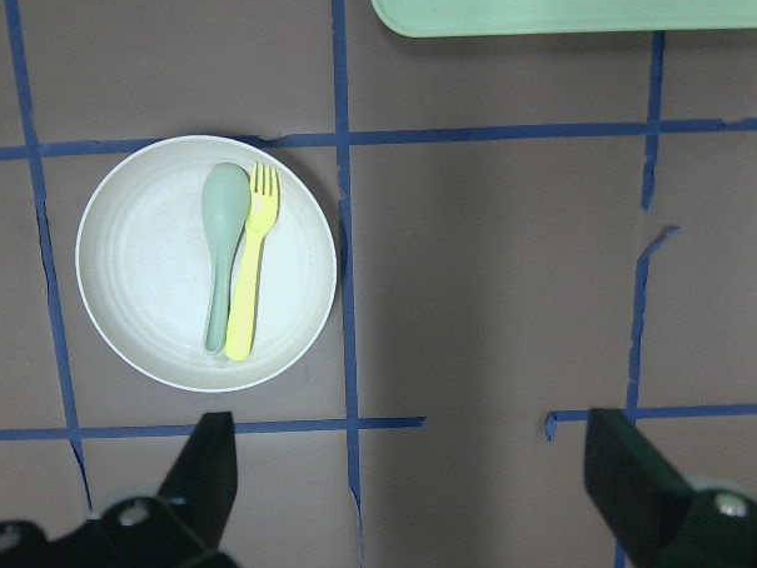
1. what correction lines the end effector up with the fork at <263, 213>? horizontal and vertical
I need it in cm. Use signs: + is right and down.
[-9.7, -3.1]
2. After going 20 cm forward, am I still short of the fork at <263, 213>? (yes/no)
yes
3. From the wrist camera view, how far is the plate at <144, 272> from the fingertips? I need it in cm.
37.1
4. Quick one: gripper-relative move to the pale green spoon at <227, 194>, all three components? I need it in cm. Count right and down and forward as positive.
[-12.4, -4.5, 29.7]
